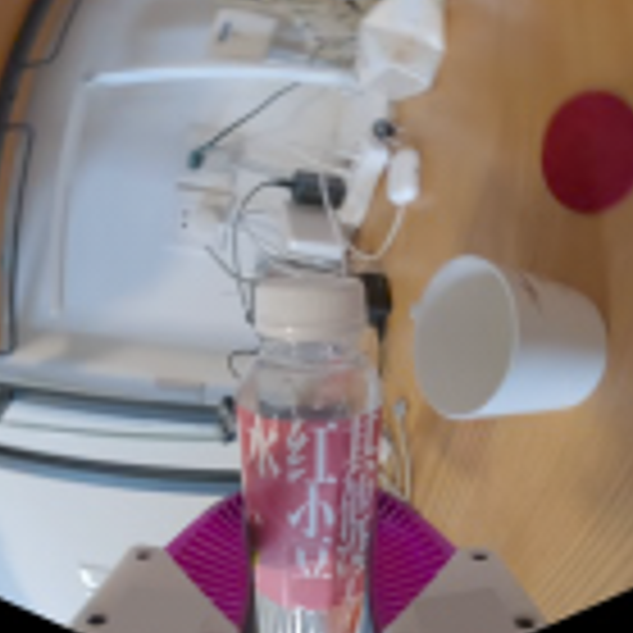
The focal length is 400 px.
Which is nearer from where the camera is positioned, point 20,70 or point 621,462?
point 621,462

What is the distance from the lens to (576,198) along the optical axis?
19.8 cm

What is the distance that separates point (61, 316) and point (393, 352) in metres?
0.472

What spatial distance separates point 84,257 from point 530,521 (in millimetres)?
593

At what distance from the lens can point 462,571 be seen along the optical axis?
86mm

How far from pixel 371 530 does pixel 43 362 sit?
59.6 centimetres

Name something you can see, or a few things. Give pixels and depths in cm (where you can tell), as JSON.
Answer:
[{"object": "steel sink", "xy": [161, 211], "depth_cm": 51.2}, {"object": "round red coaster", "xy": [598, 148], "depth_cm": 17.7}, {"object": "white cup", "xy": [498, 334], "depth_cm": 17.3}, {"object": "clear plastic bottle", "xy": [302, 484]}]

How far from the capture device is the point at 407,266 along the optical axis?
385 millimetres

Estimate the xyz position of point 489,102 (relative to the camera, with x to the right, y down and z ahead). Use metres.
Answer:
(0.145, -0.180, 0.274)

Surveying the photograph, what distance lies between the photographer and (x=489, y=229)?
0.277 metres

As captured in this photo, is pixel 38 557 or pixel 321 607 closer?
pixel 321 607

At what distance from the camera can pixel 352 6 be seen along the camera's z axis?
1.271ft

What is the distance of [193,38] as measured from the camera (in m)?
0.452

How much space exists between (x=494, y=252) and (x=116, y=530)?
2.615 ft

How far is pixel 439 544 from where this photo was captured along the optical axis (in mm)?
102

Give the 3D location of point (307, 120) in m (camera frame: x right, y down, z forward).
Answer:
(-0.012, -0.287, 0.535)

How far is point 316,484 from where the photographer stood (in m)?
0.105

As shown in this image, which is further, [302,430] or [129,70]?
[129,70]
